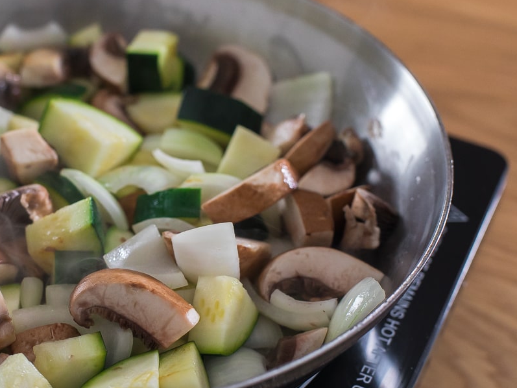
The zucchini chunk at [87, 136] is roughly 3.0 cm across.
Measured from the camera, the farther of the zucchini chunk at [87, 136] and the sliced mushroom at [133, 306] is the zucchini chunk.
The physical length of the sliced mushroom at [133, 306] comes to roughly 4.9 cm.
